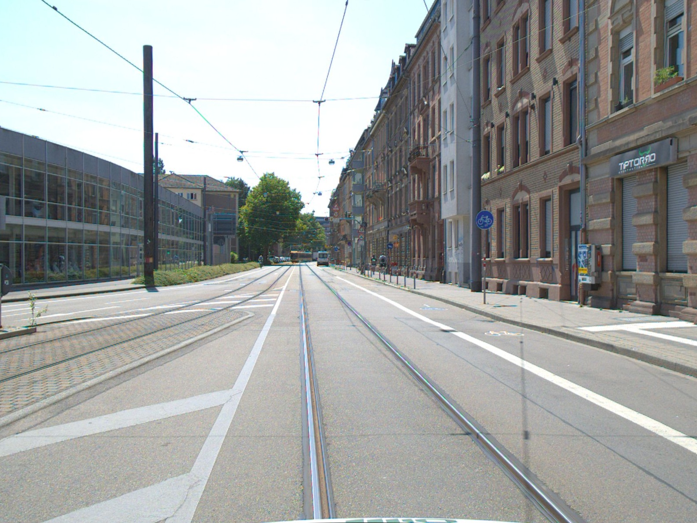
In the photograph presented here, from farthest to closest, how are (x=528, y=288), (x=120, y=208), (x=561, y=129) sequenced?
(x=120, y=208) → (x=528, y=288) → (x=561, y=129)

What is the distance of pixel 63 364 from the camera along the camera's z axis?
10.0m

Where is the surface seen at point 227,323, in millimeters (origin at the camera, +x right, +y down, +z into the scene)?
(-2803, 1357, 16360)

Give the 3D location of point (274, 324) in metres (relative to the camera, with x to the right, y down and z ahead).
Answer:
(-1.68, 1.36, 16.11)

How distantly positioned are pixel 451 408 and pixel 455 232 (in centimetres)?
3084

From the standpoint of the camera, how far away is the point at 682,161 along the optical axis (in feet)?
51.2

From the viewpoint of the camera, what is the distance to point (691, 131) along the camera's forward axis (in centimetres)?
1469

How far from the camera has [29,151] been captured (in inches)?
1387

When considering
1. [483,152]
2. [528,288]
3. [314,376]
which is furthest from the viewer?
[483,152]

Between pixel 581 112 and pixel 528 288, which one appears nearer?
pixel 581 112

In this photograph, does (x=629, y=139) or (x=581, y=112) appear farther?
(x=581, y=112)

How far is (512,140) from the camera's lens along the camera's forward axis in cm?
2717

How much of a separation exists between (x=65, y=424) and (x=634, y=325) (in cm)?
1133

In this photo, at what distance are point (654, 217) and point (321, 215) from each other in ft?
165

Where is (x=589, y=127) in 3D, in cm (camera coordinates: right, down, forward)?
(685, -363, 1979)

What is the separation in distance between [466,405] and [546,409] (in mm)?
806

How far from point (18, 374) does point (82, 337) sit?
433cm

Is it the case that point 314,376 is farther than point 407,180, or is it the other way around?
point 407,180

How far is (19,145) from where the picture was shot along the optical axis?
34026mm

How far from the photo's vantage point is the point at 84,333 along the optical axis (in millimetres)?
14350

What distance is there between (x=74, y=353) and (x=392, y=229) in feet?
171

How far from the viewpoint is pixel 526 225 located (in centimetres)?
2616

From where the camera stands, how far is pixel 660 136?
1581 centimetres
